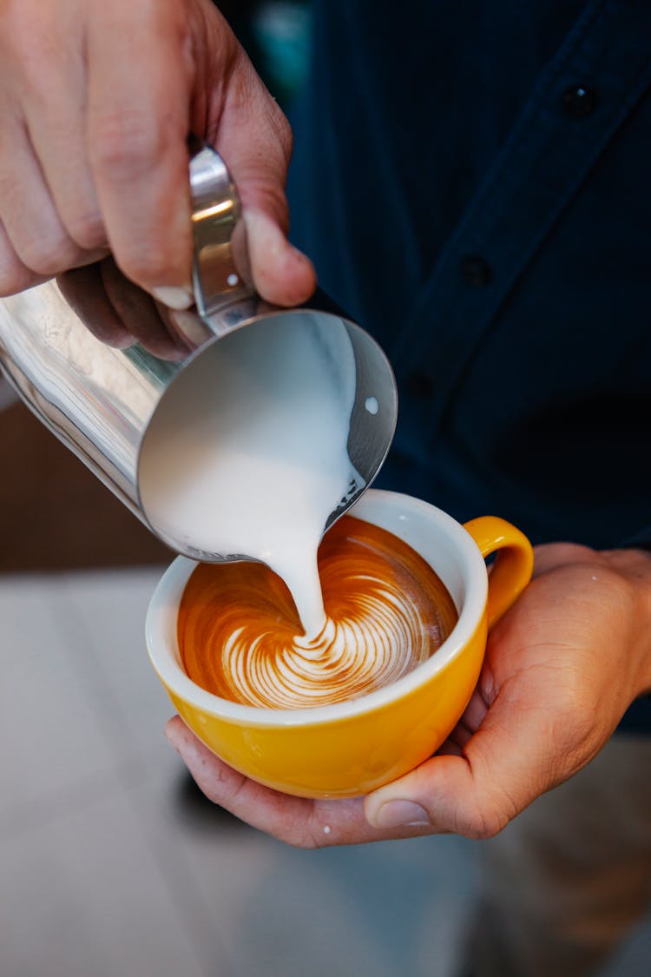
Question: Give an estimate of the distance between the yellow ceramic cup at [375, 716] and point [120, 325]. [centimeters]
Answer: 13.1 centimetres

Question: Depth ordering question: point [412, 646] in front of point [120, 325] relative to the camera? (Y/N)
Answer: N

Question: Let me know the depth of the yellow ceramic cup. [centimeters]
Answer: 38.7 centimetres

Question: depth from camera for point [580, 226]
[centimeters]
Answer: 46.0 centimetres

